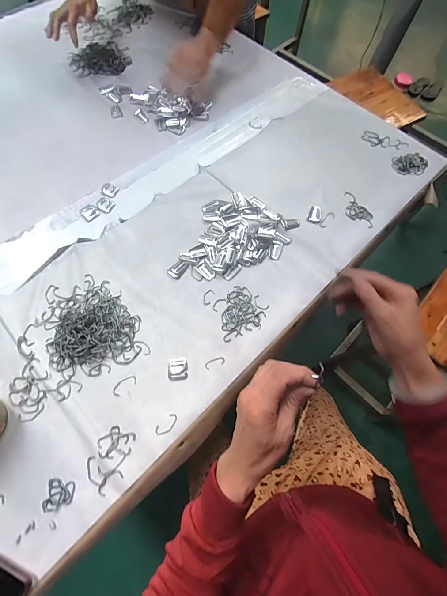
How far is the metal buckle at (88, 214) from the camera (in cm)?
59.0
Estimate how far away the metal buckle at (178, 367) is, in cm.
47.0
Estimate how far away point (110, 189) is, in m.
0.612
